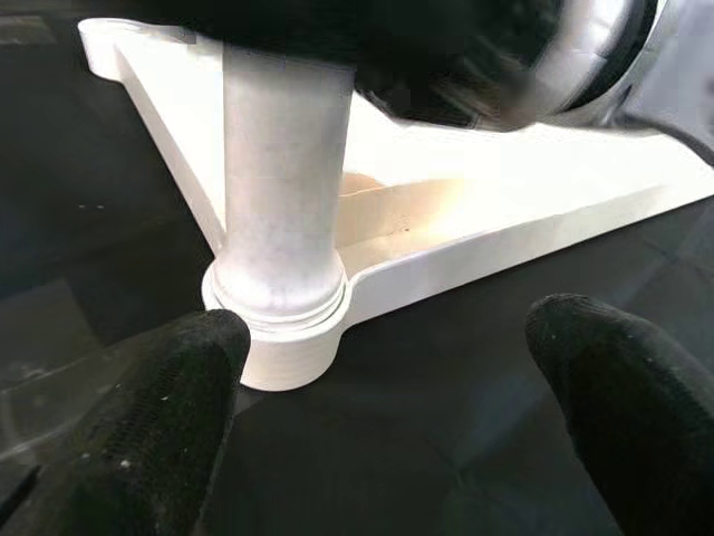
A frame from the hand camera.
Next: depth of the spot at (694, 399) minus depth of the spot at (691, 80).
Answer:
-6.7 centimetres.
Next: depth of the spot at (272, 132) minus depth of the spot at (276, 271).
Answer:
-3.4 centimetres.
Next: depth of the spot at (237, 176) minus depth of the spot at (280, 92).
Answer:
2.1 centimetres.
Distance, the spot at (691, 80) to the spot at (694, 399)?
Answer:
10.8 centimetres.
